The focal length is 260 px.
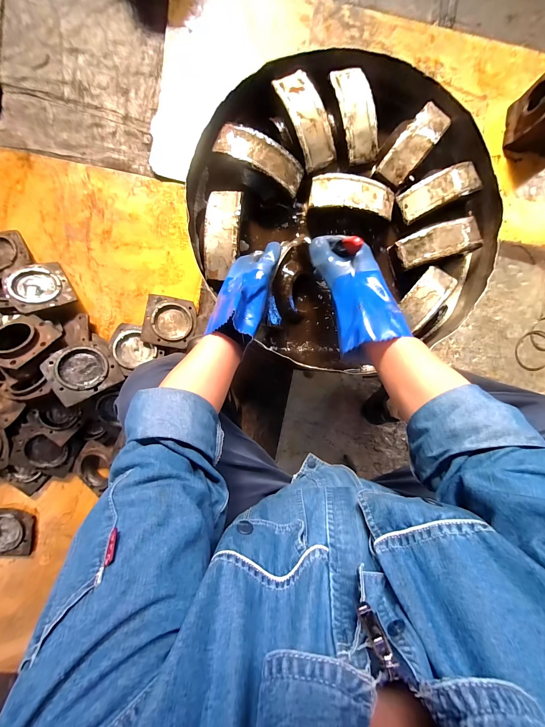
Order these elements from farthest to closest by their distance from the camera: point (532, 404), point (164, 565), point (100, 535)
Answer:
point (532, 404), point (100, 535), point (164, 565)

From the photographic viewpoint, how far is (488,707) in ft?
0.37

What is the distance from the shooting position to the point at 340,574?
0.22 metres

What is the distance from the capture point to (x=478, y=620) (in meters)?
0.16

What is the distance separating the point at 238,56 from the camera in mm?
870

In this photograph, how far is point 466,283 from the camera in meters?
0.54

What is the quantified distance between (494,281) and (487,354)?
23.9 cm

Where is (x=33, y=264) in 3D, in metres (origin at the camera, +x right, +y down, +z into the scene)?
(-0.763, -0.317, 0.838)

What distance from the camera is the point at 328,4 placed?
34.26 inches

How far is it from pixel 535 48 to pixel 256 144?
1249mm

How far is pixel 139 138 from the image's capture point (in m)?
0.85

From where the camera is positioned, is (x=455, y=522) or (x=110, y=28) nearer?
(x=455, y=522)

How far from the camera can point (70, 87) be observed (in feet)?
2.81

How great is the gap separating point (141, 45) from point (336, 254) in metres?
1.12

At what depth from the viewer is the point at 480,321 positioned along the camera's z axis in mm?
863

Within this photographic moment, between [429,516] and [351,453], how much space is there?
69.2 cm

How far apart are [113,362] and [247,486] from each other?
0.59 m

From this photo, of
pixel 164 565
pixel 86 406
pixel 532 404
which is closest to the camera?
pixel 164 565

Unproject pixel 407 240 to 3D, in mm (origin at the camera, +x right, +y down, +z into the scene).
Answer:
(256, -232, 497)

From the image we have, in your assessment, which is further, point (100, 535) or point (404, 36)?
point (404, 36)

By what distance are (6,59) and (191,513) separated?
1504 millimetres

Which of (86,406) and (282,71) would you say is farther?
(86,406)

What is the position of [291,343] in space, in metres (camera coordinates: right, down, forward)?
(0.038, -0.040, 0.527)
